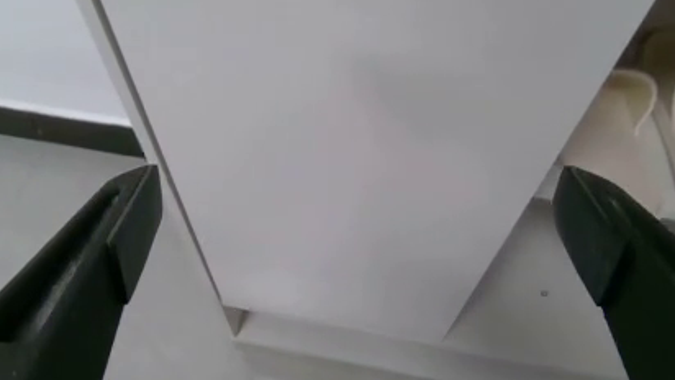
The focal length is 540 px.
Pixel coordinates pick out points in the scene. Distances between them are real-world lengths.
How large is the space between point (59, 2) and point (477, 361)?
0.718m

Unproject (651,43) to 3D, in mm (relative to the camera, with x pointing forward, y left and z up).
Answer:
(523, -302, 142)

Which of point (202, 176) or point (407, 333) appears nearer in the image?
point (202, 176)

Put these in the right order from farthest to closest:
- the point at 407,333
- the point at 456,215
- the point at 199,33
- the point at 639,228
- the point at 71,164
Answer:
the point at 71,164 > the point at 407,333 > the point at 456,215 > the point at 199,33 > the point at 639,228

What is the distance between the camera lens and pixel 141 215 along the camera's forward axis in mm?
116

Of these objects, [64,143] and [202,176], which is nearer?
[202,176]

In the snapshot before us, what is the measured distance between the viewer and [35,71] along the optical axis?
0.769 m

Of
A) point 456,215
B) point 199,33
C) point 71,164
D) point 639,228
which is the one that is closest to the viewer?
point 639,228

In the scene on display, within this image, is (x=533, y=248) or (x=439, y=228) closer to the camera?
(x=439, y=228)

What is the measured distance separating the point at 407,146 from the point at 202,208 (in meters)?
0.193

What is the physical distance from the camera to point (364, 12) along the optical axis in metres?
0.257

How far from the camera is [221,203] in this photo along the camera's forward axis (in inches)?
16.83

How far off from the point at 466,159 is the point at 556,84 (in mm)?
77

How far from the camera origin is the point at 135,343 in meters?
0.748

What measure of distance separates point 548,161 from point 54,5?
63.0 cm

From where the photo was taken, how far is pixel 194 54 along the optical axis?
0.971 feet

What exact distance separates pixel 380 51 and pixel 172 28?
0.363 feet

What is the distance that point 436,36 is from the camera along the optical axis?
0.262m

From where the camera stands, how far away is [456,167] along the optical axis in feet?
1.126

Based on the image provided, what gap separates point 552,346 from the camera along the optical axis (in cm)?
60.8

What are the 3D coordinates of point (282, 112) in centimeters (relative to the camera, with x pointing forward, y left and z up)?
(32.6, 3.4, 4.7)

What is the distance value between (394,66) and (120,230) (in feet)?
0.674

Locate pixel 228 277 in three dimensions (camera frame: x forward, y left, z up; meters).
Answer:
(0.556, 0.117, -0.093)
